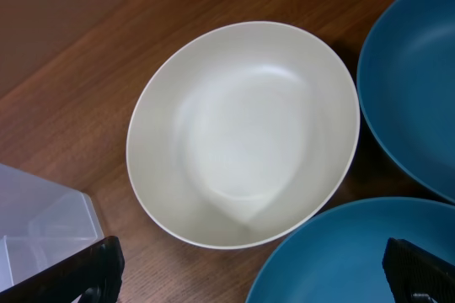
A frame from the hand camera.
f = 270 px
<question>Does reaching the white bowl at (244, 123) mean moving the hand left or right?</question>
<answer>Left.</answer>
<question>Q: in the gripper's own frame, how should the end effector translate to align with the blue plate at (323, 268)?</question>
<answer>Right 0.048 m and down 0.095 m.</answer>
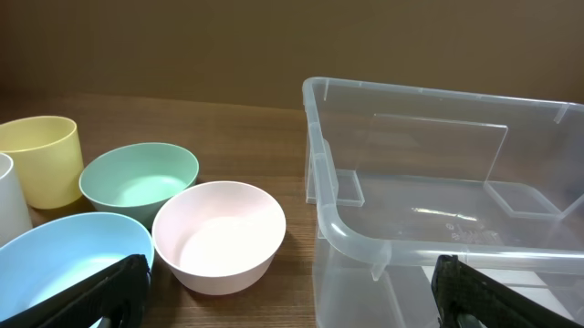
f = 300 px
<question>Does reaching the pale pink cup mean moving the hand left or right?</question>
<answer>Left.</answer>
